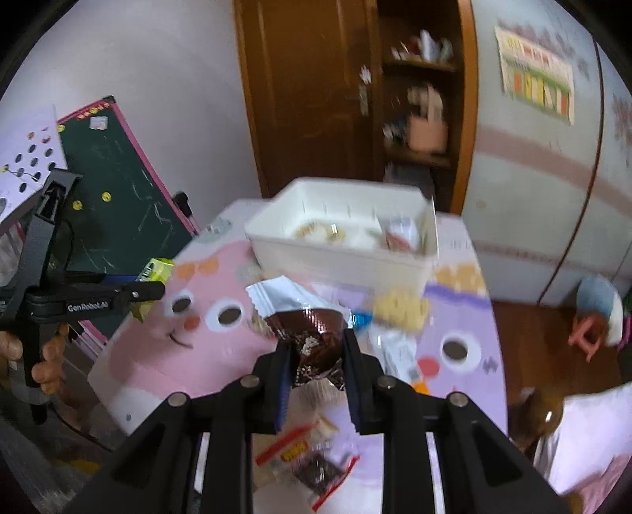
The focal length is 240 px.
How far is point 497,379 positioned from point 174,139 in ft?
4.504

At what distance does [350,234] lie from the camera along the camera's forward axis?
1.682 feet

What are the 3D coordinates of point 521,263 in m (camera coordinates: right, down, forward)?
(1.066, -0.044, 0.921)

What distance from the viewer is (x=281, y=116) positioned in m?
1.381

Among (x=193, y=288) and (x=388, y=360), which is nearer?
(x=388, y=360)

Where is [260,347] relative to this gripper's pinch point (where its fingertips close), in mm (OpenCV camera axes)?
(-80, 69, 194)

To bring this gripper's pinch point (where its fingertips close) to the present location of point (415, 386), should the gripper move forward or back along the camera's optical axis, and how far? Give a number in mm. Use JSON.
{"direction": "forward", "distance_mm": 109}

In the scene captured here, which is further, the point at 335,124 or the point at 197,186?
the point at 335,124

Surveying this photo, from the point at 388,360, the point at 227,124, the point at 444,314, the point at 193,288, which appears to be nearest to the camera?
the point at 388,360

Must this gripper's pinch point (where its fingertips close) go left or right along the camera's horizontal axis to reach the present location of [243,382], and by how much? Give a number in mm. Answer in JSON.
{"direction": "left", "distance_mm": 27}

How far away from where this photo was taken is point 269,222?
46.5 centimetres

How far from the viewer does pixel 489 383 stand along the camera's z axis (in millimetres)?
236

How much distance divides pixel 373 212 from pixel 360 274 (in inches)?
9.21

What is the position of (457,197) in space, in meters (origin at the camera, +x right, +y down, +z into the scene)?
(0.576, -0.304, 0.834)

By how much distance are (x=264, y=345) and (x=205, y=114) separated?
1.317 meters

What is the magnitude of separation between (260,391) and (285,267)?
1.132 ft

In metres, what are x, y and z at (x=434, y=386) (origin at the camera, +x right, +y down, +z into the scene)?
(0.147, 0.143, 0.253)

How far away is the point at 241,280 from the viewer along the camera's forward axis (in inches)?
16.97

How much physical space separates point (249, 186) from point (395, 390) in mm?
1776

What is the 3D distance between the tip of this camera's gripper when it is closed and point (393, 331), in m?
0.217

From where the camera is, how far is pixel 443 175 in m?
0.956

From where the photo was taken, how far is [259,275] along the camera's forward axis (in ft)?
1.441

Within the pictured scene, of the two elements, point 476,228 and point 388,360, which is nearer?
point 388,360

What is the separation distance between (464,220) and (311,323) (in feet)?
3.463

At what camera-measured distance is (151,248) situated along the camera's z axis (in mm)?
637

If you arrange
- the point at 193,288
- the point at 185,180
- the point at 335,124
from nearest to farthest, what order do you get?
the point at 193,288 → the point at 185,180 → the point at 335,124

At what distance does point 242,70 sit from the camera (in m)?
1.152
